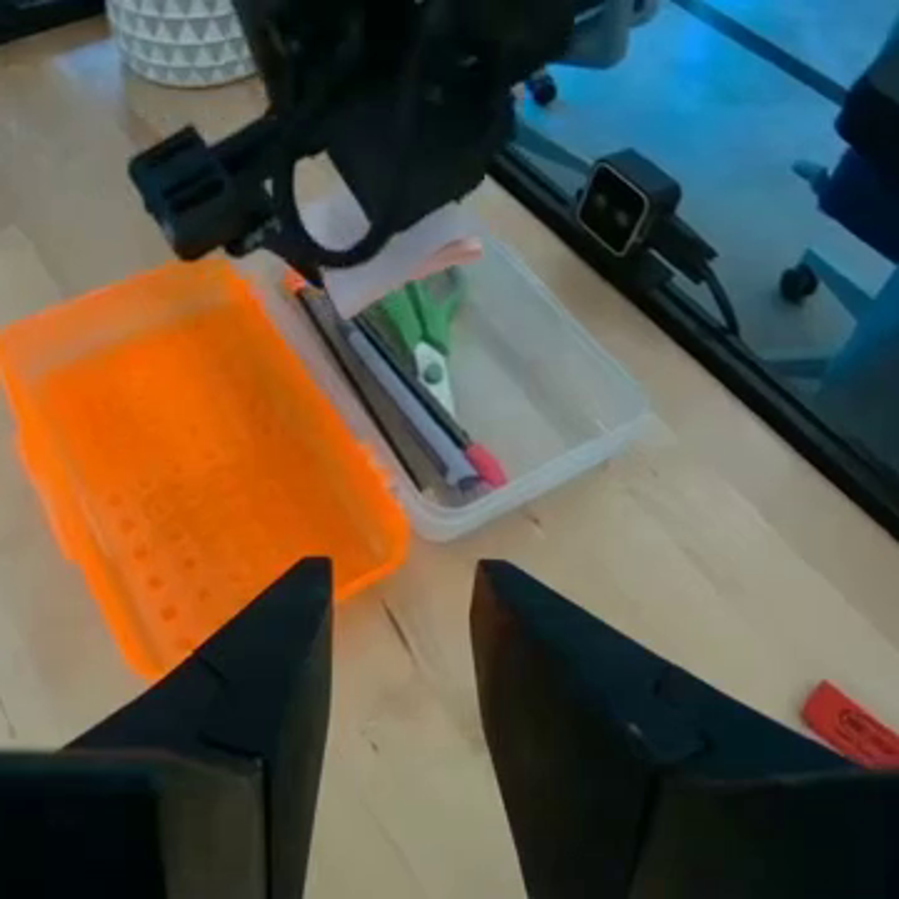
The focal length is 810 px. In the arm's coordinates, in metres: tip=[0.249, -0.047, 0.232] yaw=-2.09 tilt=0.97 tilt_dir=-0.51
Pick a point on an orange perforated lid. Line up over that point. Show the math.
Orange perforated lid: pixel (206, 478)
Spot straight below the gripper: (372, 879)
Gap right in the picture ≈ -0.078 m
Gap up in the picture ≈ 0.178 m
Picture right, in the arm's axes = (cos(yaw), sin(yaw)) = (cos(-2.09), sin(-2.09)) = (-0.496, -0.868)
Picture up, in the arm's axes = (-sin(yaw), cos(yaw)) = (0.868, -0.496)
Move = gap right * picture right + gap up * picture up = -0.078 * (-0.496, -0.868) + 0.178 * (0.868, -0.496) = (0.193, -0.021) m
New position = tip + move = (0.249, -0.047) + (0.193, -0.021) = (0.442, -0.068) m
Length of the move = sqrt(0.193^2 + (-0.021)^2) = 0.194 m
Lined up before moving (within 0.02 m)? 0.194 >= 0.02, so no
